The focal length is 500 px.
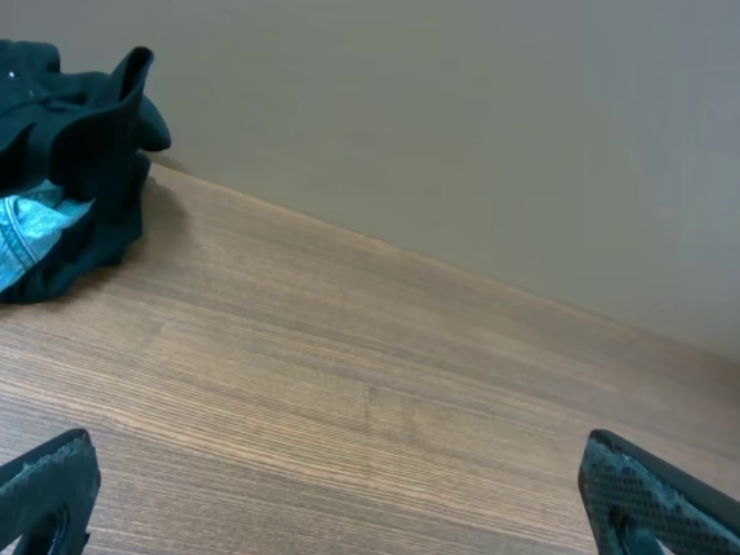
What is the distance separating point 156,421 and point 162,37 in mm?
415

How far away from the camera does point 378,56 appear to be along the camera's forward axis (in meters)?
0.525

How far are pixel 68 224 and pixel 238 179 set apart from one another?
0.273m

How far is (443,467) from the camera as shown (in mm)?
351

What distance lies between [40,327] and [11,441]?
9.1 cm

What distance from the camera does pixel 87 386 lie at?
29.0cm

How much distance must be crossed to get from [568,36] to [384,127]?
0.206 m

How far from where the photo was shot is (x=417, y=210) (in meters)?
0.621

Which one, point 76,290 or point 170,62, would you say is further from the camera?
point 170,62

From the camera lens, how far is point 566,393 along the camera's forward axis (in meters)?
0.499

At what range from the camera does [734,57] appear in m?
0.531

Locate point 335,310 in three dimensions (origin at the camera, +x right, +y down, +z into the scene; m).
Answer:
(-0.033, 0.031, 0.463)

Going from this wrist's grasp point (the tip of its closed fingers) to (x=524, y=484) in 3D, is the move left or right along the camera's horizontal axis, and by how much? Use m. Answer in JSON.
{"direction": "right", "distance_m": 0.118}

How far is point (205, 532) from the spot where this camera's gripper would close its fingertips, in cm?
19.5

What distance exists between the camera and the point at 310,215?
24.45 inches

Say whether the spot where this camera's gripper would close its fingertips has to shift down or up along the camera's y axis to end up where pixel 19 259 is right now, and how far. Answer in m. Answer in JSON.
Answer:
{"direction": "up", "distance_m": 0.045}

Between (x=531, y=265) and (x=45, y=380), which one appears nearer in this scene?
(x=45, y=380)

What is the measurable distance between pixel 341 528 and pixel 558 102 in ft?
1.580

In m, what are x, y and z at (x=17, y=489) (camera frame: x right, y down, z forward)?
(-0.052, 0.031, 0.070)

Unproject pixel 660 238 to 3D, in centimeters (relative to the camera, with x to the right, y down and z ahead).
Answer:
(36.3, -4.9, 64.4)

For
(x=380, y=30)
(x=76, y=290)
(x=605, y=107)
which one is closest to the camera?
(x=76, y=290)

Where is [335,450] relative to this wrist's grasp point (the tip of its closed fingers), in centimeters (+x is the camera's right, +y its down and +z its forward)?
(-1.7, 7.9, 23.0)

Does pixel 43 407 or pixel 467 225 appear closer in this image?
pixel 43 407

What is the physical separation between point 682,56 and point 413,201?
313mm

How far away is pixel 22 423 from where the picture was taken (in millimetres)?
255

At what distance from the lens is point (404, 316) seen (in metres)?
0.504

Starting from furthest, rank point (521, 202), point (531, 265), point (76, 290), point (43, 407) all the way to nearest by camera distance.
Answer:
point (531, 265), point (521, 202), point (76, 290), point (43, 407)
